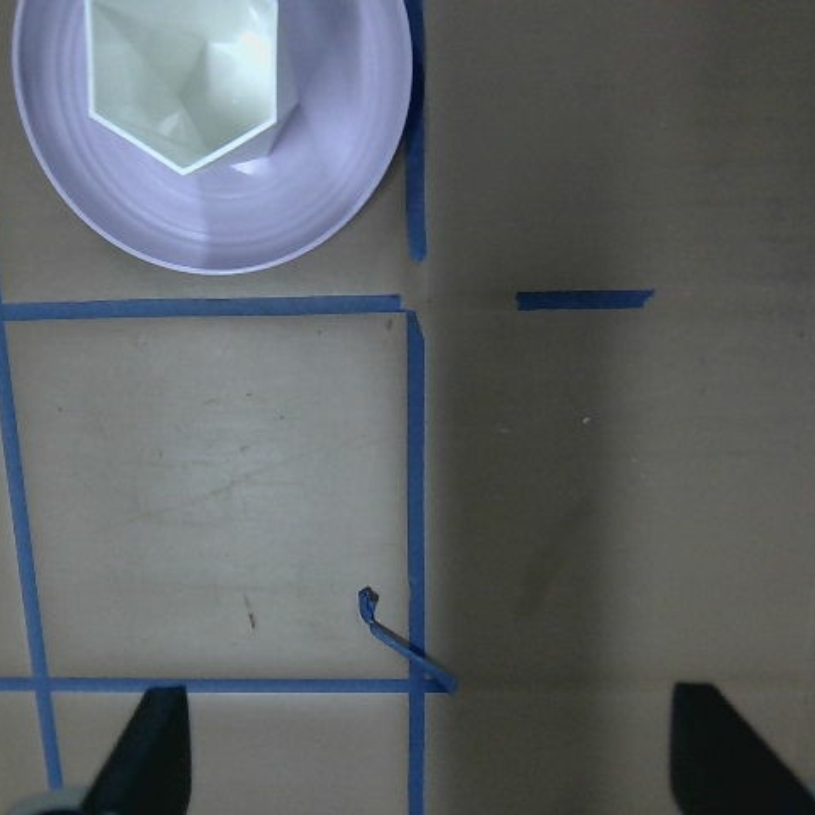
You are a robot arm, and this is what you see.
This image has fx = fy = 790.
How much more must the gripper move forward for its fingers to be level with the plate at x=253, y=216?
277 mm
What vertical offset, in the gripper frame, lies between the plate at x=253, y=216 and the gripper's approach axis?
up by 133 mm
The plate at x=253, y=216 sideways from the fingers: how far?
left by 77 mm
